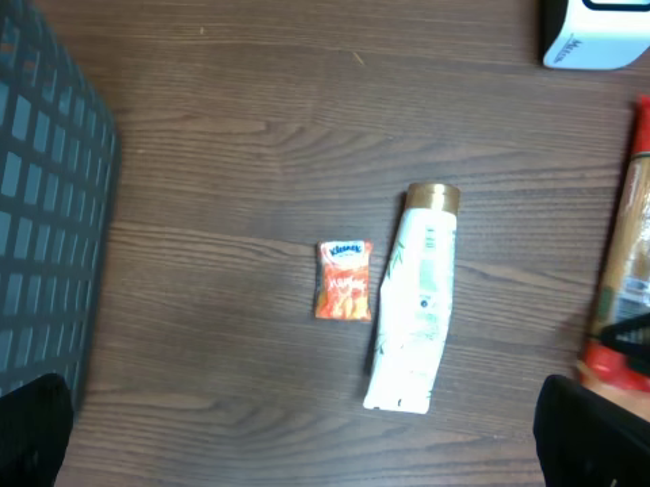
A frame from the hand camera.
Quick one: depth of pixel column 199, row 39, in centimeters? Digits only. 46.9
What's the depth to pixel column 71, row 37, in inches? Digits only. 18.4
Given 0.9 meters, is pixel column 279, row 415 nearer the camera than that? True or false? true
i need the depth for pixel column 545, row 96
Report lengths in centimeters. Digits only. 46.8
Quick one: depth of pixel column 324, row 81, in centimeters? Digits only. 46.5
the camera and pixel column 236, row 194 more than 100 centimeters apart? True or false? false
